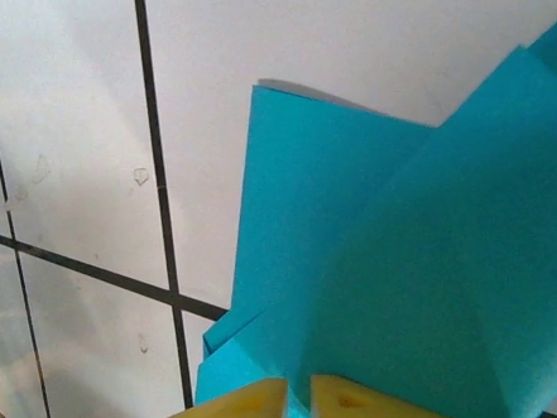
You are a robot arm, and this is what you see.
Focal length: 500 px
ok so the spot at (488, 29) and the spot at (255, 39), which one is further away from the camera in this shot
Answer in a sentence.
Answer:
Of the spot at (488, 29) and the spot at (255, 39), the one sitting further away is the spot at (255, 39).
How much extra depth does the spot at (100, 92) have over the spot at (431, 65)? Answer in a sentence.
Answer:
The distance from the camera to the spot at (100, 92) minus the distance to the spot at (431, 65) comes out to 5.8 cm.
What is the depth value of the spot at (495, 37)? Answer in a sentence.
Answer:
The camera sees the spot at (495, 37) at a depth of 6.2 cm.
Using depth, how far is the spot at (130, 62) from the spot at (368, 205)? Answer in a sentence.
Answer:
The Euclidean distance from the spot at (130, 62) to the spot at (368, 205) measures 6.9 cm.
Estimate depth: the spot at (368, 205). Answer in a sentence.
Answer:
By my estimate, the spot at (368, 205) is 7.5 cm from the camera.
